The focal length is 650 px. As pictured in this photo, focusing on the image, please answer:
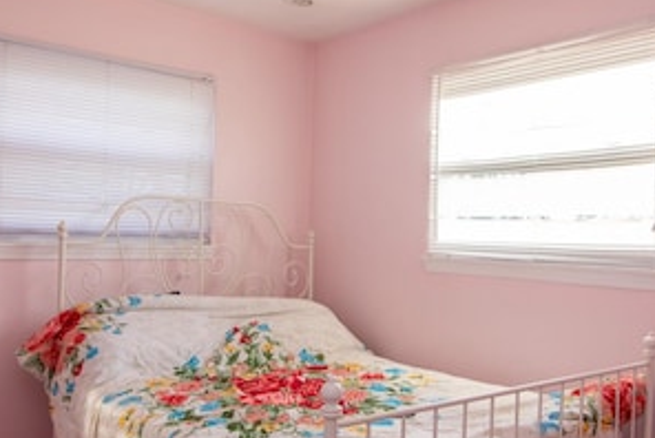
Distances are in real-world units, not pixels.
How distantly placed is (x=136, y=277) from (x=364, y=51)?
1.66 m

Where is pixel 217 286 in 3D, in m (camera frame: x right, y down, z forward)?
(-0.57, 0.36, 3.41)

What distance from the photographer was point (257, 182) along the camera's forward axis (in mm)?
3585

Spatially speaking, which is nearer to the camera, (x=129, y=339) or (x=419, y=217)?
(x=129, y=339)

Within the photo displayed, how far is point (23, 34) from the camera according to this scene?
2.83 m

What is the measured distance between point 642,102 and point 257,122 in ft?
6.46

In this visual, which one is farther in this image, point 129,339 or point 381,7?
point 381,7

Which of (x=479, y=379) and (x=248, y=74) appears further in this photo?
(x=248, y=74)

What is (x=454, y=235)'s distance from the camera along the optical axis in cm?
297

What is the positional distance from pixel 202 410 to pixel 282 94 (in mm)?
2085

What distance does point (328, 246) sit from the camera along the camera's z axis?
3654mm

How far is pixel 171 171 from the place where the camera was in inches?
128

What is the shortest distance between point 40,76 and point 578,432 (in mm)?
2547

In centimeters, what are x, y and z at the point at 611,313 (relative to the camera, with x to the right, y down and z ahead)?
(104, 34, 237)

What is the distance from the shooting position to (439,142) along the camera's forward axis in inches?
121

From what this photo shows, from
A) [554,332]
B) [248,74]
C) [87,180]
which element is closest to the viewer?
[554,332]

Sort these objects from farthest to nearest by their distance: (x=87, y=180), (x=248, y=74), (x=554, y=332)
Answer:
(x=248, y=74), (x=87, y=180), (x=554, y=332)

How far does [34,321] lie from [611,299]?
2.38 metres

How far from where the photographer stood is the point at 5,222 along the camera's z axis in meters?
2.79

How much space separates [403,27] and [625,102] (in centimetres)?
127

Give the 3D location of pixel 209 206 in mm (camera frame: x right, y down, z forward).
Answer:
(-614, -61, 3387)

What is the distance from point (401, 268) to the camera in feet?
10.5

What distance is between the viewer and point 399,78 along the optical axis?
10.8 feet
